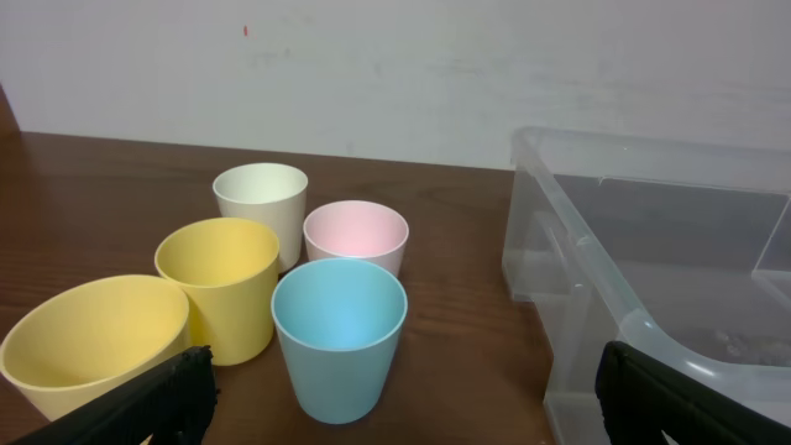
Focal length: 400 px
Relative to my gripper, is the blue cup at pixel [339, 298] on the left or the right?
Should be left.
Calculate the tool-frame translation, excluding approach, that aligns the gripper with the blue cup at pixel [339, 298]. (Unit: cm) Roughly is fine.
The alignment correction needed for the blue cup at pixel [339, 298] in the tool frame is 4 cm to the left and 10 cm down.
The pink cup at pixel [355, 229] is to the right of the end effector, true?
No.
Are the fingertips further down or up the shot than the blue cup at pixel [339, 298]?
In the shot, the fingertips appear further down.
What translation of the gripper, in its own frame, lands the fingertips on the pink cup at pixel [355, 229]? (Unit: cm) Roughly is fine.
The fingertips will meet the pink cup at pixel [355, 229] after a gripper-frame move of 4 cm to the left, 9 cm down and 26 cm forward.
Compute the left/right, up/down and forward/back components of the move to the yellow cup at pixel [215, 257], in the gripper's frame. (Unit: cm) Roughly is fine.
It's 14 cm to the left, 9 cm down and 20 cm forward in the gripper's frame.
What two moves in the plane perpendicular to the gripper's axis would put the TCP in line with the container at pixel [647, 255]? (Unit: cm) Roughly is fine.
The sideways and vertical offset from the gripper's axis to the container at pixel [647, 255] is 26 cm to the right and 14 cm down.
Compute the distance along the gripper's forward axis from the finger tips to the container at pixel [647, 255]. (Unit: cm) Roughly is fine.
29 cm along the approach axis.
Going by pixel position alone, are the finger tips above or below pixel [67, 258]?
The finger tips appear below pixel [67, 258] in the photo.
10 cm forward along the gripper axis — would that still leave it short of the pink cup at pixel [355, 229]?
Yes.
